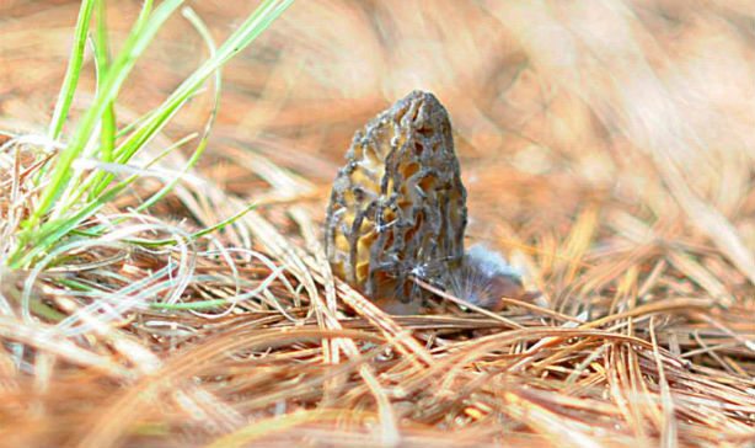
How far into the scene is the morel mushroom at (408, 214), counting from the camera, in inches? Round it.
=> 11
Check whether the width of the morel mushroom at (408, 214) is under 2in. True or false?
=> True
